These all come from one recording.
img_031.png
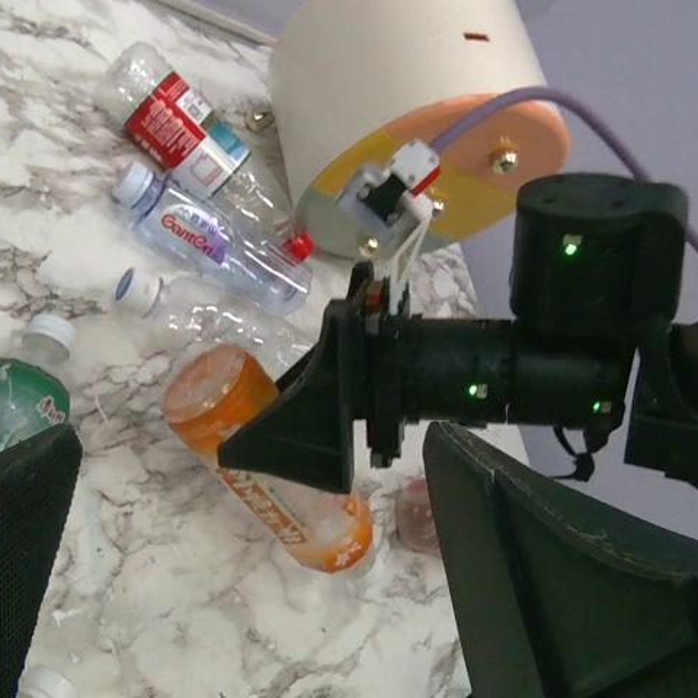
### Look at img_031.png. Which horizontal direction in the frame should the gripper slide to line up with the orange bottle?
left

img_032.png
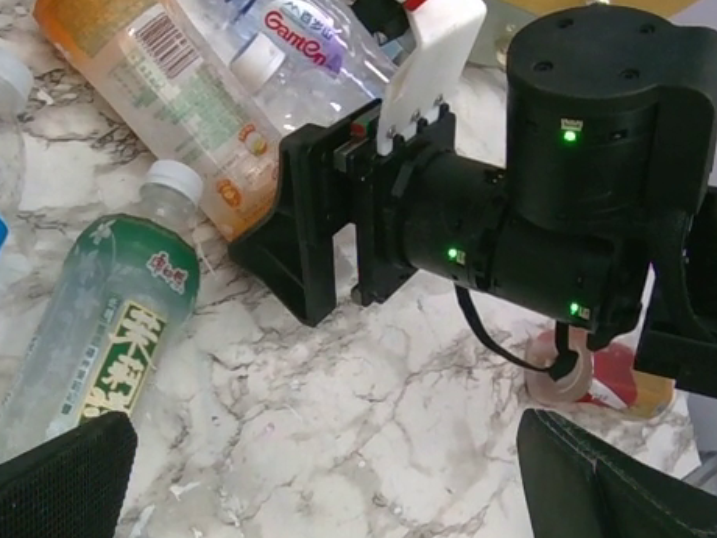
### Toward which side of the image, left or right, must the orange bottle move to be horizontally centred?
right

